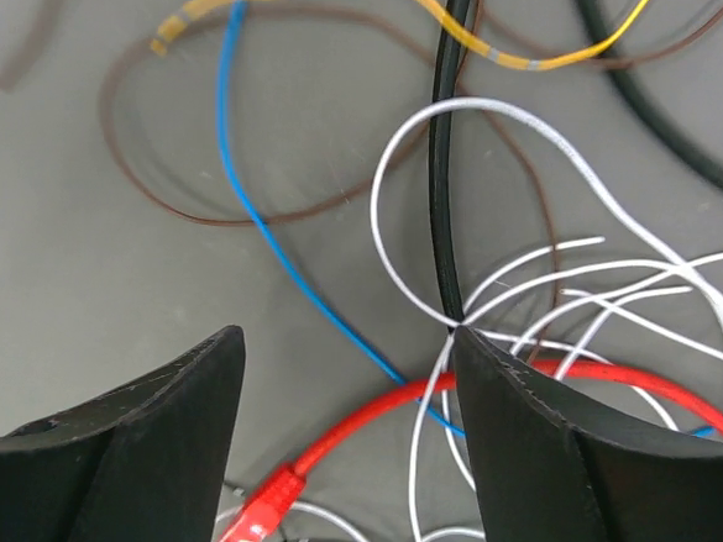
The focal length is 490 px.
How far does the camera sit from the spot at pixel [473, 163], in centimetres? 16.2
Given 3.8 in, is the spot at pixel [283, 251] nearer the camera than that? nope
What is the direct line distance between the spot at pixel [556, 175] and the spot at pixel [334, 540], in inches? 6.2
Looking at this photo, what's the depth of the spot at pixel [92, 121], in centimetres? 16.4
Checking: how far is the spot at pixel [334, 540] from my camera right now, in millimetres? 187
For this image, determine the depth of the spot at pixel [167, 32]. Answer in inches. 6.2
